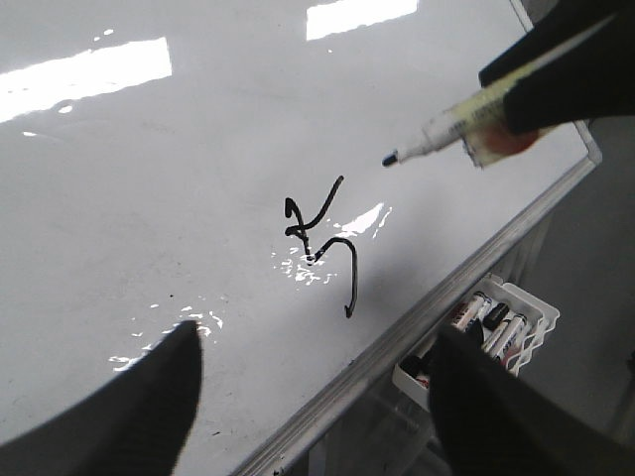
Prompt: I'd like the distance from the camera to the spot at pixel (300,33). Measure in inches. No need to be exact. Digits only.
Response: 15

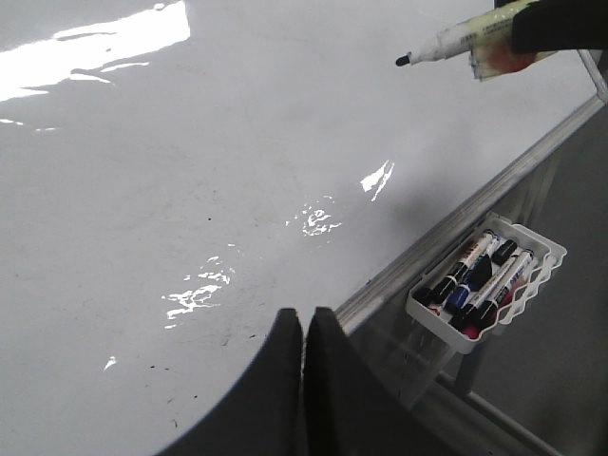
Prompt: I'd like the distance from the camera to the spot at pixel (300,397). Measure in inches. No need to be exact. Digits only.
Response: 3

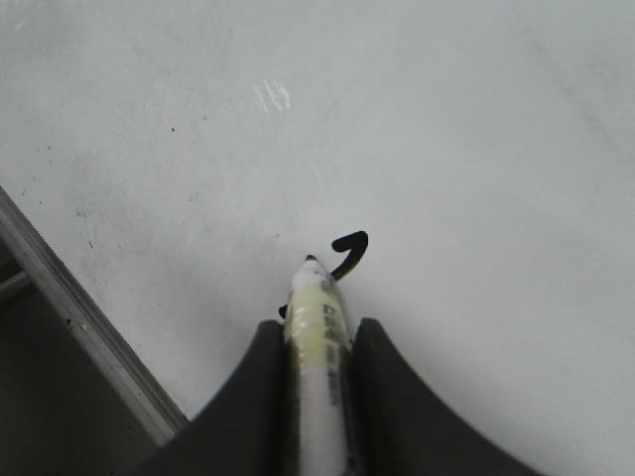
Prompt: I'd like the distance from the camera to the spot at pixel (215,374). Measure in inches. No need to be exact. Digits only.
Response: 8

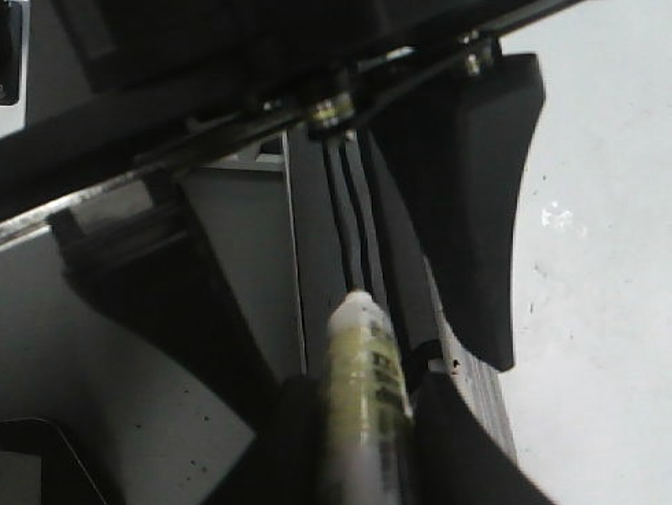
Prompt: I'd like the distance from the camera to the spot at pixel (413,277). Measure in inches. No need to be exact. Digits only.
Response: 13

